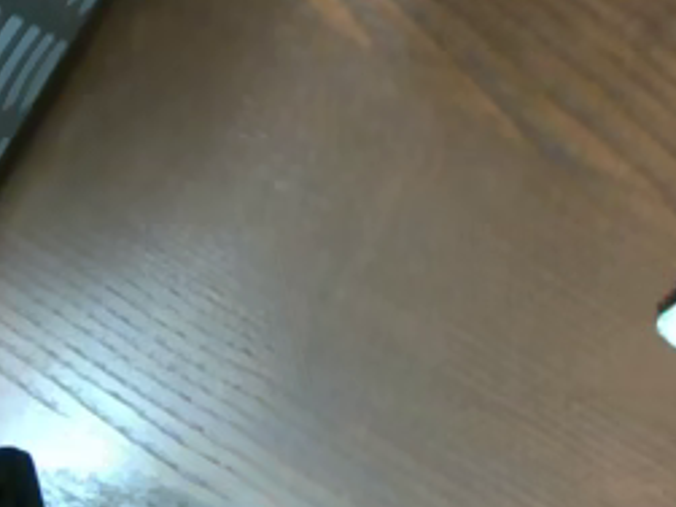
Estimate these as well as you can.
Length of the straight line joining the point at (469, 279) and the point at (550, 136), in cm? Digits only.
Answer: 6.7
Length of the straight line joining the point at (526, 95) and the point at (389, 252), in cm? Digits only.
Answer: 8.5
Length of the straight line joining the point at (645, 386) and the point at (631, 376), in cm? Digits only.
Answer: 0.8
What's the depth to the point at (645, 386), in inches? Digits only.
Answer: 14.2
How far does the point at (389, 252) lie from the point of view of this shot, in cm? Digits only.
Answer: 35.2
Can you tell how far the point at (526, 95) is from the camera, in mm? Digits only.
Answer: 349
